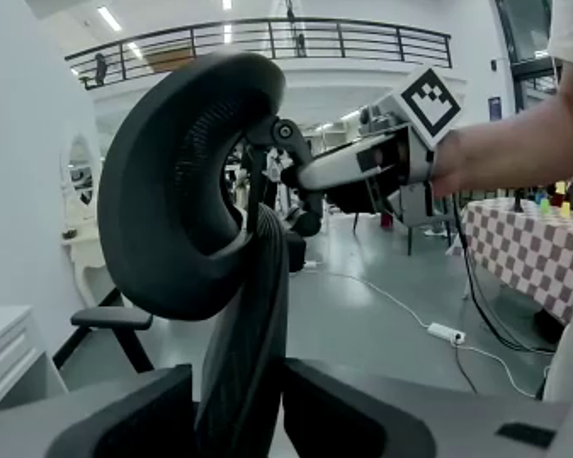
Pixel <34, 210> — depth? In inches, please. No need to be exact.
45 in
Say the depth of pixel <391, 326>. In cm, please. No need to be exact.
173 cm
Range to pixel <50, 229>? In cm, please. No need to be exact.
130 cm
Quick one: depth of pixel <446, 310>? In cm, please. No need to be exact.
182 cm
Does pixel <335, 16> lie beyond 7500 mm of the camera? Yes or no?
No
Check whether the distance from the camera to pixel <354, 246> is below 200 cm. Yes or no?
No
